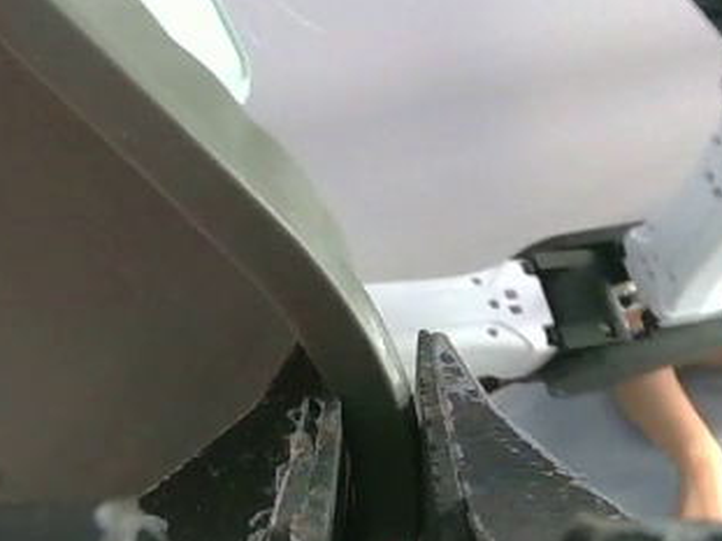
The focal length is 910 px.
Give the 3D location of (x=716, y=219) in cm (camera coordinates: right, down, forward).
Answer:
(18.9, -2.7, 47.9)

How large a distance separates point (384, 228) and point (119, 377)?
0.665 metres

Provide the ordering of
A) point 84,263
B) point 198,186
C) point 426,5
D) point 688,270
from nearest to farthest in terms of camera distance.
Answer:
1. point 198,186
2. point 84,263
3. point 688,270
4. point 426,5

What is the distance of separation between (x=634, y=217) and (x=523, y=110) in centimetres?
15.5

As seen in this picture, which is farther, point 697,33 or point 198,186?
point 697,33

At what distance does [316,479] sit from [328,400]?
0.071 feet

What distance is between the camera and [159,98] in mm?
106

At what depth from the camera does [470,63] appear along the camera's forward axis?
0.733m

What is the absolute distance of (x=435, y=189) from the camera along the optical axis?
2.621ft

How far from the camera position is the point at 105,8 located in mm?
110

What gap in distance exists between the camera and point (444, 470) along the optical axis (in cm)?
9.0

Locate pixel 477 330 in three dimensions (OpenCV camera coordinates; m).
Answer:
(0.067, 0.034, 0.525)

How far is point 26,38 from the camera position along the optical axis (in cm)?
10.2

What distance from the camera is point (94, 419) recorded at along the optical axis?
16.7cm

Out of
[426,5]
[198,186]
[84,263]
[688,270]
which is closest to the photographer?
[198,186]

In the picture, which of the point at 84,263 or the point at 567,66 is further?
the point at 567,66

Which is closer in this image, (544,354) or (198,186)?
(198,186)

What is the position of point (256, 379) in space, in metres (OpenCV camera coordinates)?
(-0.018, 0.019, 0.160)

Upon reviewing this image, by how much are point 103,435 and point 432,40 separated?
603 mm

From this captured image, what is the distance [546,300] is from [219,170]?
46.8 cm

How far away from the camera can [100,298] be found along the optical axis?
156mm

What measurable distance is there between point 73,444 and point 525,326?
0.396m

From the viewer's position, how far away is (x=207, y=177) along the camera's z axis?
0.108m
